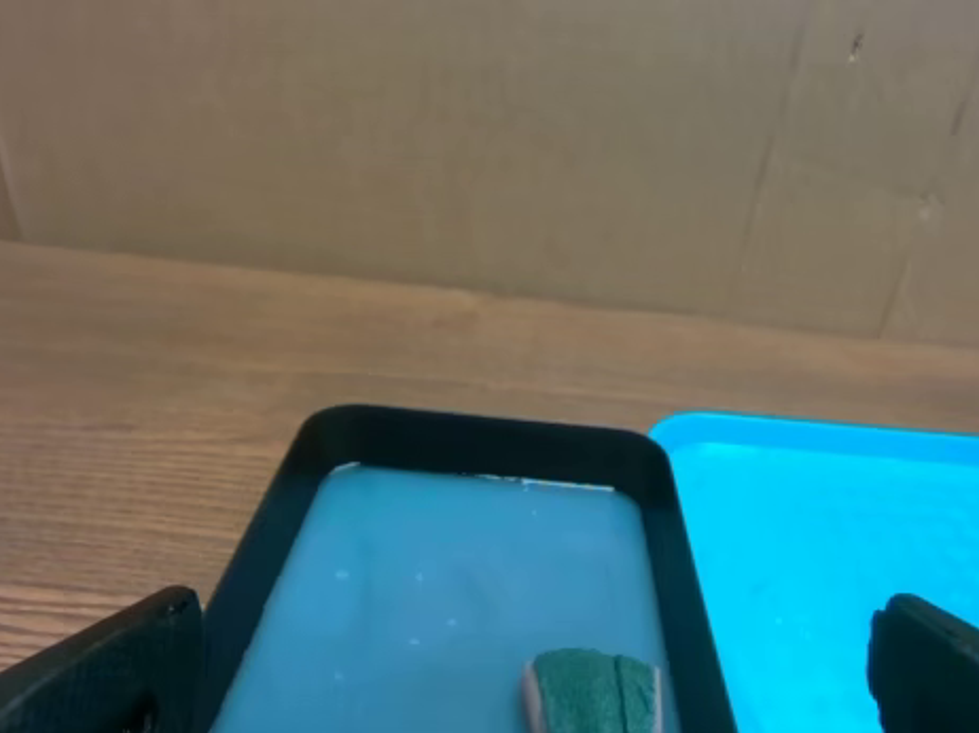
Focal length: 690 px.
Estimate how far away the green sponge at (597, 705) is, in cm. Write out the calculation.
Actual size: about 5.2 cm
Endpoints: (522, 705), (664, 705)
Size in the image = 664 - 522 = 142 px
Distance = focal length * actual size / size in the image = 690 * 5.2 / 142 = 25.3 cm
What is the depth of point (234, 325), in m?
0.52
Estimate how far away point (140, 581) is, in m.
0.30
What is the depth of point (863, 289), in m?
0.62
